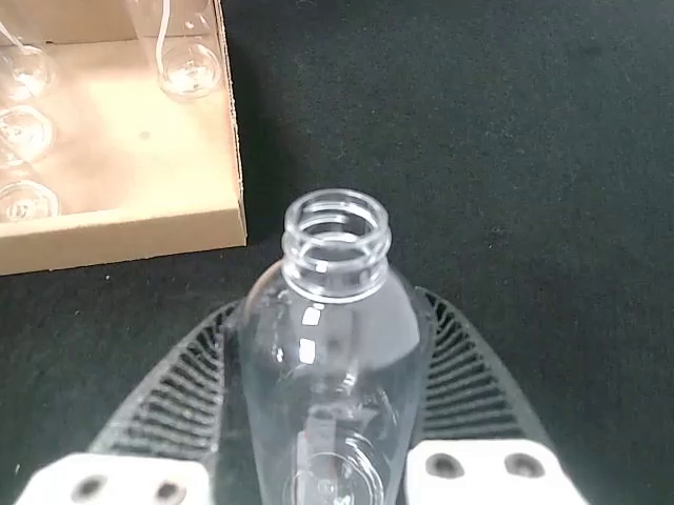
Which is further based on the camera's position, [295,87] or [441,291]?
[295,87]

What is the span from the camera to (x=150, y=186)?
26.5cm

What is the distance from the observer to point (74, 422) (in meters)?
0.223

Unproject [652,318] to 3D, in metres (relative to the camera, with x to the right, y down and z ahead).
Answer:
(0.170, 0.038, 0.254)

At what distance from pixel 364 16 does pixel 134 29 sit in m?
0.146

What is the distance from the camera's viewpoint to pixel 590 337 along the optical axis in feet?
0.818

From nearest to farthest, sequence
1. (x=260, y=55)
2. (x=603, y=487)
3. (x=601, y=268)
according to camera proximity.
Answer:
(x=603, y=487)
(x=601, y=268)
(x=260, y=55)

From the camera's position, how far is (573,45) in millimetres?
320

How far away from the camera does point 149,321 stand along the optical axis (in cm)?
24.1

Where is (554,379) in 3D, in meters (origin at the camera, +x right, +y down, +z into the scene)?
(0.112, 0.066, 0.241)

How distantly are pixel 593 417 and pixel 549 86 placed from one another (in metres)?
0.199

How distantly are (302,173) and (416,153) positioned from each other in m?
0.069

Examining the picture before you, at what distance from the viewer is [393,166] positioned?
280 mm

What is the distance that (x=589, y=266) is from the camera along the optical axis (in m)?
0.263

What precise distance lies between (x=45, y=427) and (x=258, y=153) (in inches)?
6.86

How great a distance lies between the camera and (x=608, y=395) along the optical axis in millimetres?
239

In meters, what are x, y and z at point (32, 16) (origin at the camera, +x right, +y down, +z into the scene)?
(-0.170, -0.131, 0.271)

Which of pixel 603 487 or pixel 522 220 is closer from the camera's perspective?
pixel 603 487

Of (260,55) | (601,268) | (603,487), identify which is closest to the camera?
(603,487)

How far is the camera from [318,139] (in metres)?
0.285

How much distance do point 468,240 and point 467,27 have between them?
154mm

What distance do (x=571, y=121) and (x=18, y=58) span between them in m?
0.338
